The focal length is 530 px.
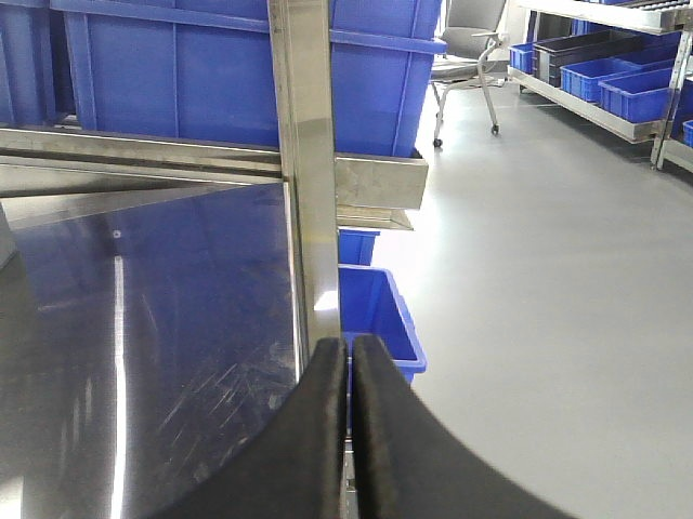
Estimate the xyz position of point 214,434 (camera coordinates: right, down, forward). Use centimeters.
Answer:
(-7.3, 10.7, 30.1)

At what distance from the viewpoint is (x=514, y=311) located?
171.7cm

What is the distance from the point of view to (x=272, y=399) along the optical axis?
32.4 centimetres

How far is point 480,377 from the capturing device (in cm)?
146.4

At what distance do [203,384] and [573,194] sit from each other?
2.453 metres

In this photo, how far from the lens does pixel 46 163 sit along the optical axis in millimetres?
640

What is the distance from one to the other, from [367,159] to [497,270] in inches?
52.31

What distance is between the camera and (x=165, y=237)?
52.2 cm

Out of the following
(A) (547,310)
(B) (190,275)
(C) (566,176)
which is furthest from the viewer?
(C) (566,176)

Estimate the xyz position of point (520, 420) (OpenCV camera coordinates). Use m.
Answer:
(0.427, 0.437, 1.331)

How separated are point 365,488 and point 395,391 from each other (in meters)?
0.016

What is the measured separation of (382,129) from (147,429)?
0.544m

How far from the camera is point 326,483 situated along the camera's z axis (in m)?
0.065

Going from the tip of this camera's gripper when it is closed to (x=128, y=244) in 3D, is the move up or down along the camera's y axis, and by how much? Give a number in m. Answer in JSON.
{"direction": "up", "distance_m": 0.028}

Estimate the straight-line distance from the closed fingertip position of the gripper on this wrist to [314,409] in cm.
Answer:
3.6

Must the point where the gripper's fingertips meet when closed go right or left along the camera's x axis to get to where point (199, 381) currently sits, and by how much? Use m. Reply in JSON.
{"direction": "left", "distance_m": 0.093}

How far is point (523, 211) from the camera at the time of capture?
7.692 ft

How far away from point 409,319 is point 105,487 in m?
0.907

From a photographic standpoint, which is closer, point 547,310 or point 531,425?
point 531,425

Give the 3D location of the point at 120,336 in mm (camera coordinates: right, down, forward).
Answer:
(-159, 66, 379)

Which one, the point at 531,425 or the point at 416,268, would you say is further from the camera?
the point at 416,268

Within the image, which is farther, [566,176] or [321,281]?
[566,176]

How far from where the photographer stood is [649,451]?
124.0 cm

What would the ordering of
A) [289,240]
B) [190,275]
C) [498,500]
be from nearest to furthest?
[498,500], [190,275], [289,240]

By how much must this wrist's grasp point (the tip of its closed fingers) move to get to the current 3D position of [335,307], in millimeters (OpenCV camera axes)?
(-15, 53, 565)

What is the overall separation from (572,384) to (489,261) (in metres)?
0.642

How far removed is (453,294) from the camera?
180.8cm
